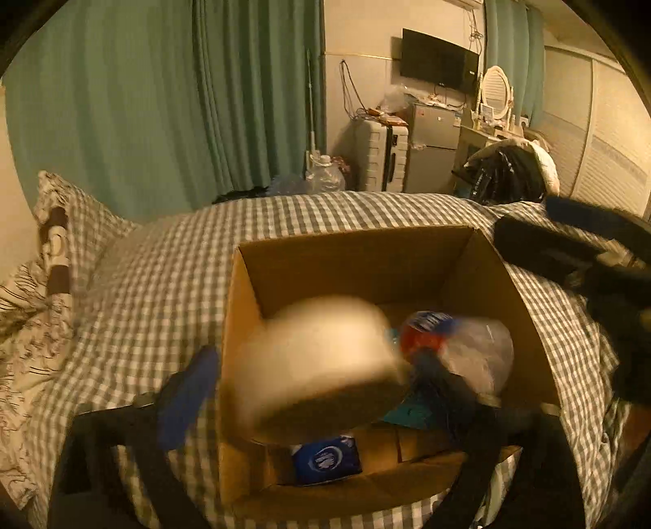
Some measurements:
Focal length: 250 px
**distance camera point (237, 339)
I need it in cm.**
Somewhere near 15.8 cm.

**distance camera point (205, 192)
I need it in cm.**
Somewhere near 160.6 cm.

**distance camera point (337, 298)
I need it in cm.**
Somewhere near 24.6 cm.

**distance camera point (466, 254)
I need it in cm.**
Somewhere near 21.3 cm.

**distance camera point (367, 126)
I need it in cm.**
Somewhere near 138.5 cm.

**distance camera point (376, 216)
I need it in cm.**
Somewhere near 38.3 cm.

